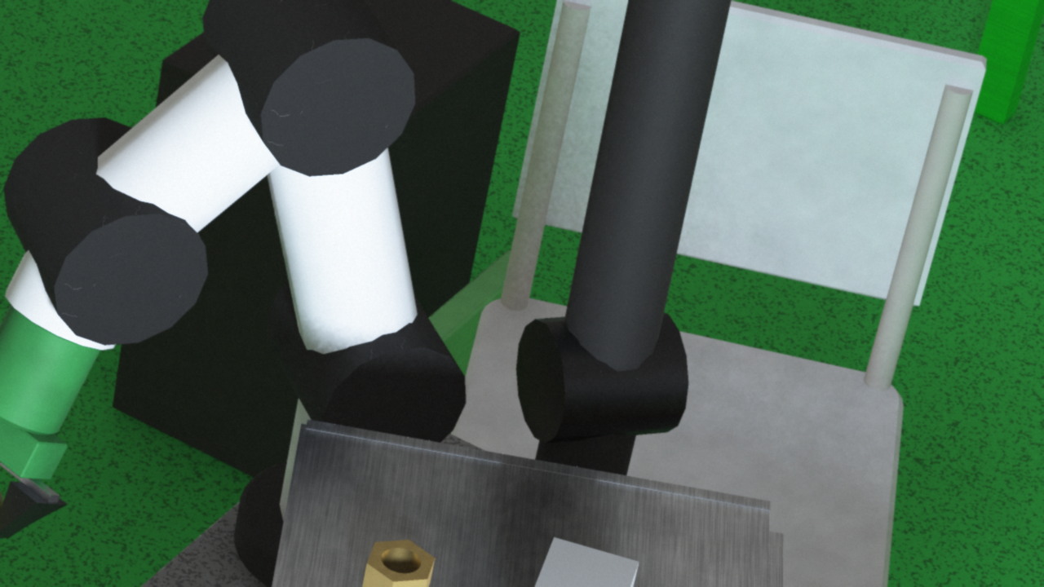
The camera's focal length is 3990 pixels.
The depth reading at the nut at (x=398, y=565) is two hundred forty-seven centimetres.
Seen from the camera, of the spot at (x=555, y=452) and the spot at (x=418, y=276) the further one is the spot at (x=418, y=276).
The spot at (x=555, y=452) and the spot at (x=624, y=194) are twenty-three centimetres apart.
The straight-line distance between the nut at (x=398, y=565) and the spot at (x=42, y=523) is one hundred ninety-eight centimetres.
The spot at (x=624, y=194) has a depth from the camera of two hundred seventy-two centimetres.
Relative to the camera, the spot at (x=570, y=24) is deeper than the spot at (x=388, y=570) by one hundred forty-four centimetres.
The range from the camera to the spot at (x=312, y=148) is two hundred sixty-three centimetres.
